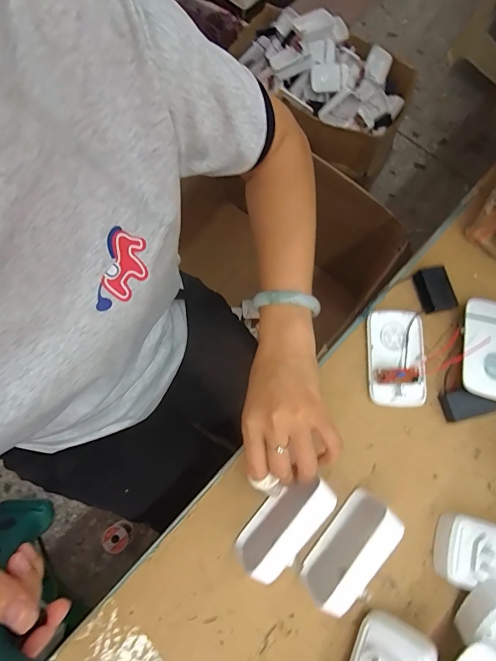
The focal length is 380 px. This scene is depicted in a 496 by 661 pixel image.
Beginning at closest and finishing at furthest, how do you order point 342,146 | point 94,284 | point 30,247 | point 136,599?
point 30,247
point 94,284
point 136,599
point 342,146

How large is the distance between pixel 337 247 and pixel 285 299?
67.9 cm

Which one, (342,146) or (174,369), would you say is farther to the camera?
(342,146)

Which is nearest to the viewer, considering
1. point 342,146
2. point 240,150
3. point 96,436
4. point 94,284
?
point 94,284

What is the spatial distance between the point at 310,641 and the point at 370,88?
109.3 cm

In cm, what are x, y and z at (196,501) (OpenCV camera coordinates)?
(-4.9, 16.1, 35.9)

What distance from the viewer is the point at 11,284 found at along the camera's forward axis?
216 millimetres

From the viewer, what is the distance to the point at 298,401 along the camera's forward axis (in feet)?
1.025

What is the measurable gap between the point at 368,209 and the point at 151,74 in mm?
743

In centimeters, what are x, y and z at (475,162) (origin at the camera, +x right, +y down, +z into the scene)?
(73.9, -54.7, 123.6)

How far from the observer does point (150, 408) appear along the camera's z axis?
495 mm

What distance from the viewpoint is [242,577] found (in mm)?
341

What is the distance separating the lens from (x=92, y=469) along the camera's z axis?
48.7cm

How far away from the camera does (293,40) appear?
890 millimetres

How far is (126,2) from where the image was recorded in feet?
0.641

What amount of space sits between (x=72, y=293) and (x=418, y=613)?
0.391 metres

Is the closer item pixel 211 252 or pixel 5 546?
pixel 5 546

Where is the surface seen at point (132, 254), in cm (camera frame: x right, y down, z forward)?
(-8.0, -5.3, 26.3)

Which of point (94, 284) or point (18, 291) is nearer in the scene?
point (18, 291)

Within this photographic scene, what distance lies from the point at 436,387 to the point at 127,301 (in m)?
0.306

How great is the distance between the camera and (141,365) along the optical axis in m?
0.421

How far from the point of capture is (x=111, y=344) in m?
0.287

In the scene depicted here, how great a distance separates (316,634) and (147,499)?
243mm
